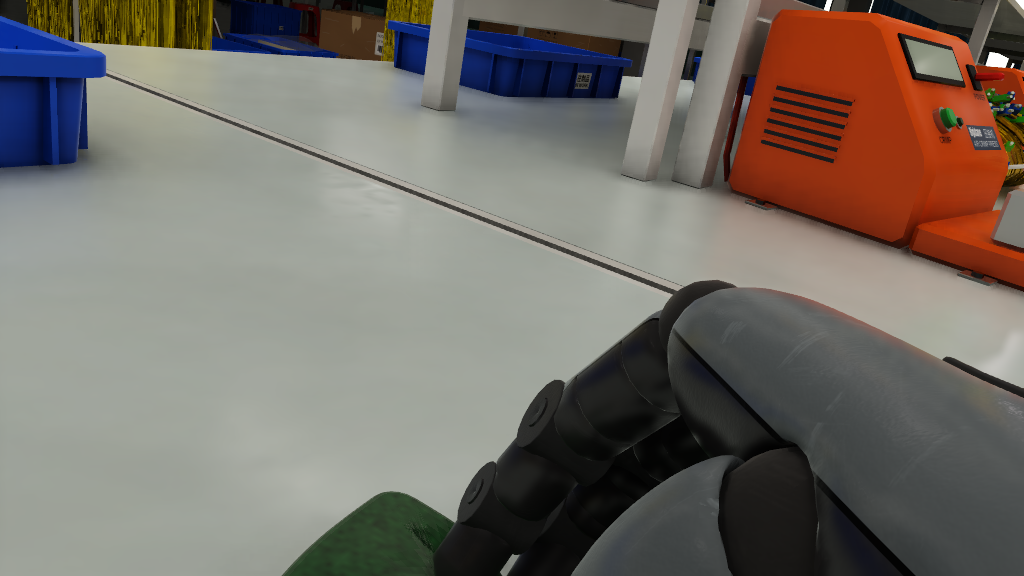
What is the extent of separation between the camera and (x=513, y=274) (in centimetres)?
46.9

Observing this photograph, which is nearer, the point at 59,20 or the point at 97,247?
the point at 97,247

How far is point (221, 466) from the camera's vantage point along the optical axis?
249 mm

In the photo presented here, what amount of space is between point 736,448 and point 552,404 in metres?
0.07

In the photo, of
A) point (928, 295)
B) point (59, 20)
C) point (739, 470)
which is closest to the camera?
point (739, 470)

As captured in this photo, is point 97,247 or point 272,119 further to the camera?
point 272,119

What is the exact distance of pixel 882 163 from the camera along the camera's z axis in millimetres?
713

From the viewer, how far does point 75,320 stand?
1.057 ft

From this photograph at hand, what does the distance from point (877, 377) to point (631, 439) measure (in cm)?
7.4

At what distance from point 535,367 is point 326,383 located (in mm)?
97

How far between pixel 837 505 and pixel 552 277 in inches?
15.90

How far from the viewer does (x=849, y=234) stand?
743 mm

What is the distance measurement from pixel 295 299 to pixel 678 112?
1.29 meters

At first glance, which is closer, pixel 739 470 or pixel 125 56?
pixel 739 470

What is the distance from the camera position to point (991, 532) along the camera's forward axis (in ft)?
0.20

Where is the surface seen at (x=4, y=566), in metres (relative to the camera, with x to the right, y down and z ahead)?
(-0.129, 0.071, 0.196)

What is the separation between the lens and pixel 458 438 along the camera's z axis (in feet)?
0.94

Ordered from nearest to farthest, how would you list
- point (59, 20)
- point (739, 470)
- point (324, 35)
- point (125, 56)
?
point (739, 470) → point (125, 56) → point (59, 20) → point (324, 35)

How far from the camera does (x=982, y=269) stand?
664mm

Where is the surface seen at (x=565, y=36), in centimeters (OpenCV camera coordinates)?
(42.9, -201.9, 618.2)

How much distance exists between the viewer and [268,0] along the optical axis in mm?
15972

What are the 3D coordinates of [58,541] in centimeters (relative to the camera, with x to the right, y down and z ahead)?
(-12.2, 6.8, 20.7)

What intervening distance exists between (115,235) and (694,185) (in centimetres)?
58.6
